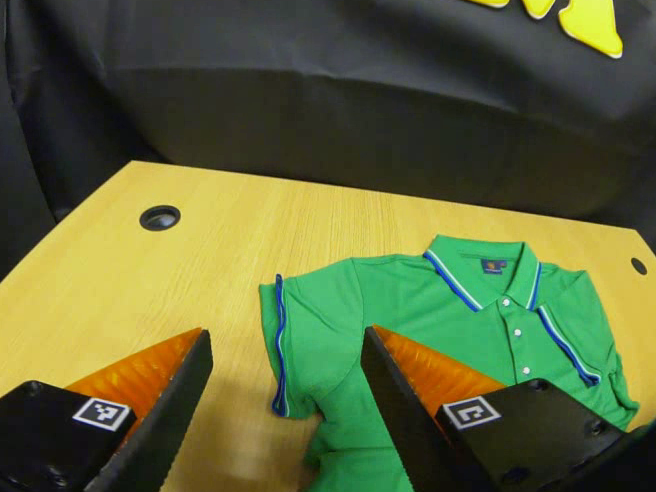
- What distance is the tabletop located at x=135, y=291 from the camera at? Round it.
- 27cm
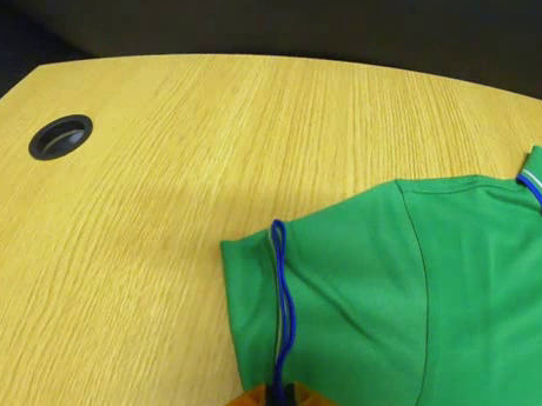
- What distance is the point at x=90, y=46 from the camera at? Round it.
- 34cm
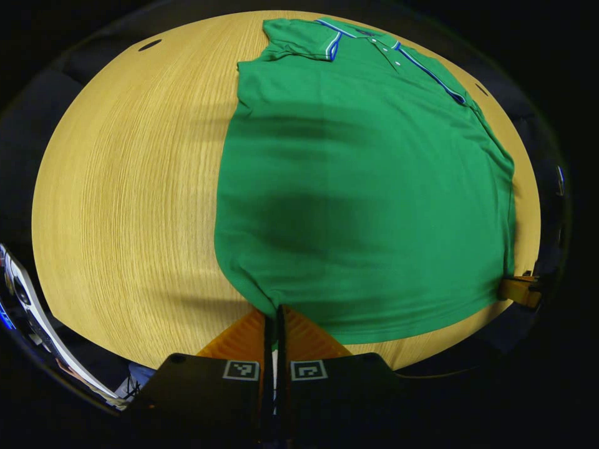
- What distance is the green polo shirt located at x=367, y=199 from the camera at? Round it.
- 14cm
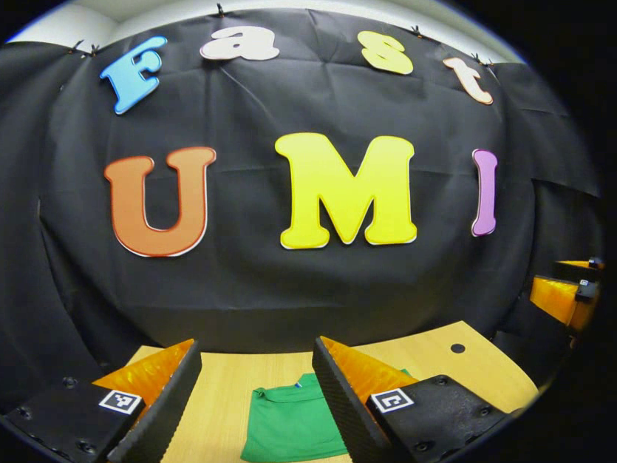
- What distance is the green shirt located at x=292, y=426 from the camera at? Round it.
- 31cm
